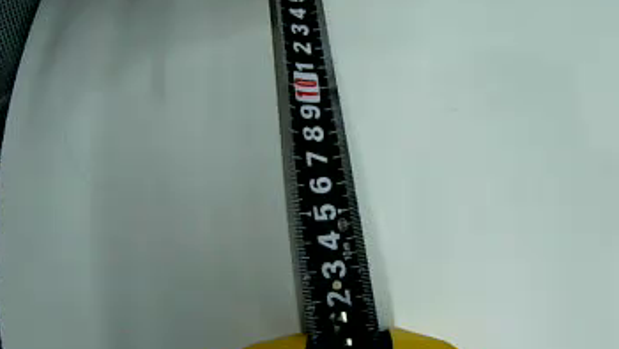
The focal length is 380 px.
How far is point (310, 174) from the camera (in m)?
0.126
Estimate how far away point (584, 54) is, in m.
0.160
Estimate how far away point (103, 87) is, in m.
0.167
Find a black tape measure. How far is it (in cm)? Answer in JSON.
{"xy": [328, 236], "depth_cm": 11.8}
